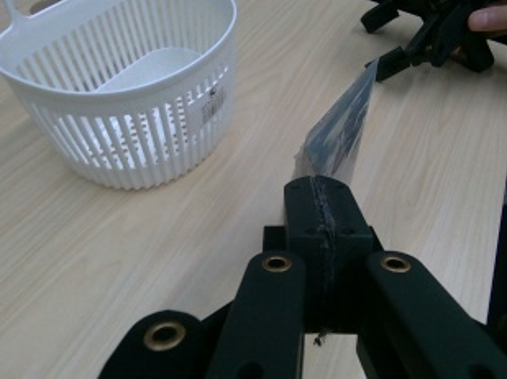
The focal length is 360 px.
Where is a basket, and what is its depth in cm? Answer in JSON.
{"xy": [114, 63], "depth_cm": 29.6}
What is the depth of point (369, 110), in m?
0.35
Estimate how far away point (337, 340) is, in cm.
22.2
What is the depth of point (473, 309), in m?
0.24
